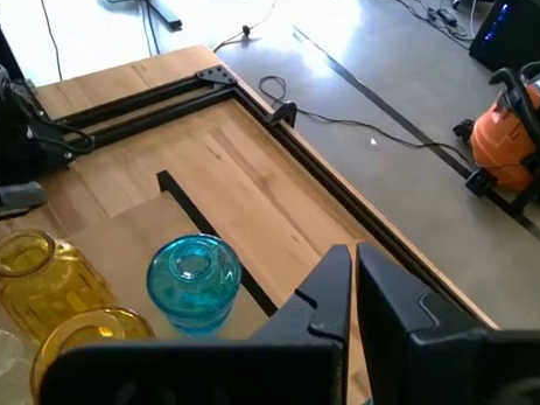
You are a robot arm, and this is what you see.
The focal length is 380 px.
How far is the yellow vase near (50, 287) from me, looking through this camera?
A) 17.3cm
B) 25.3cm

B

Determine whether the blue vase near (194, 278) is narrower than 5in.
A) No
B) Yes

B

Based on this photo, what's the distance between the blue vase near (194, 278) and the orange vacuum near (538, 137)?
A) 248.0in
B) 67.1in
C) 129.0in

B

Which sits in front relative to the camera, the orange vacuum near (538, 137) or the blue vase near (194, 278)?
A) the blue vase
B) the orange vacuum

A

